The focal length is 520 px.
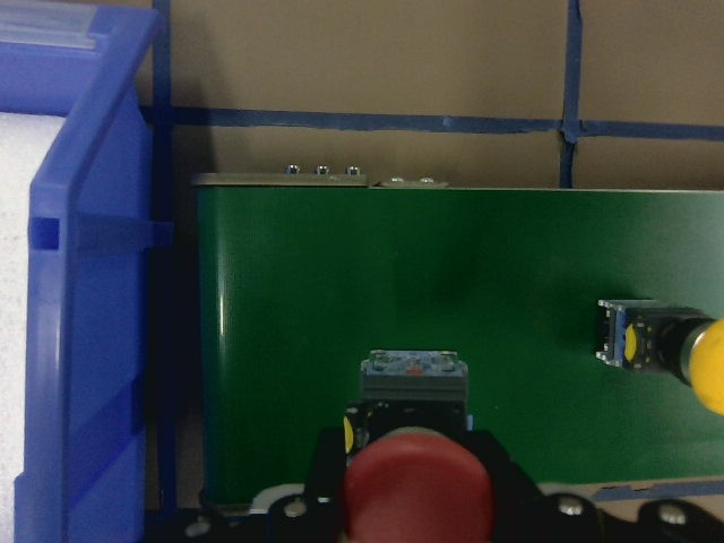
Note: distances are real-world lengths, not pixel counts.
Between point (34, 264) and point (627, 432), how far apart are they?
0.891ft

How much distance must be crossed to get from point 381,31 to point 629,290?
0.651ft

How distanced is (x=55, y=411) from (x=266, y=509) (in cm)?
9.0

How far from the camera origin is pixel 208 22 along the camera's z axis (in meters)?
0.30

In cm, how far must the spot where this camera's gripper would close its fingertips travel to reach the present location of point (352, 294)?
9.9

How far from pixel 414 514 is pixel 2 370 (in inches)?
9.59

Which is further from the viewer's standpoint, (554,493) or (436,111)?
(436,111)

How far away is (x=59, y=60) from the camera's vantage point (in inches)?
9.11

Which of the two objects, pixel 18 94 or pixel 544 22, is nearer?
pixel 18 94

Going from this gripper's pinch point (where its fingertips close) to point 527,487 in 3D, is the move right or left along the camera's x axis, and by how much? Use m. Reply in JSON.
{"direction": "right", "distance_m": 0.025}

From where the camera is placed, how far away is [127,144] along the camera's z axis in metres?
0.25

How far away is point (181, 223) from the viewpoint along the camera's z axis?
30.2cm

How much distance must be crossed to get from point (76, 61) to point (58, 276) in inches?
4.69

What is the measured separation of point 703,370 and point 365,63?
232mm

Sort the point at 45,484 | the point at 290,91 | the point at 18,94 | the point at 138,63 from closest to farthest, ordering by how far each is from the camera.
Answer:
1. the point at 45,484
2. the point at 138,63
3. the point at 18,94
4. the point at 290,91

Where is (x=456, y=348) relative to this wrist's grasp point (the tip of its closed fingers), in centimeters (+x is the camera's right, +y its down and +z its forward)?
(3.1, -2.1, 9.2)

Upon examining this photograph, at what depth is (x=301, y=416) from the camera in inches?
9.68

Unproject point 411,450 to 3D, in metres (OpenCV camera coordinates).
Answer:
(0.011, 0.043, 0.127)

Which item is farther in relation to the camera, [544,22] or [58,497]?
[544,22]

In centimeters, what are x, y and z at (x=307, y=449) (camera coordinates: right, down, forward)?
(-2.7, 8.3, 24.7)

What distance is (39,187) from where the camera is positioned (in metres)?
0.17

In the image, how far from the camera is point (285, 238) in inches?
9.45

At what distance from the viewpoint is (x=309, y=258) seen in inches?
9.53

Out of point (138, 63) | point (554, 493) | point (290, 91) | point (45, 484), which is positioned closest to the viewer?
point (554, 493)

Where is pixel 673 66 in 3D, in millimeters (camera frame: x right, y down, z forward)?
(193, -130, 327)

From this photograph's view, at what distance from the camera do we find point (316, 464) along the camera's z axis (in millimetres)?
135

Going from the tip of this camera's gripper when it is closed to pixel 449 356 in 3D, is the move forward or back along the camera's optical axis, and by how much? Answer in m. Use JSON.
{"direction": "forward", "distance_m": 0.029}
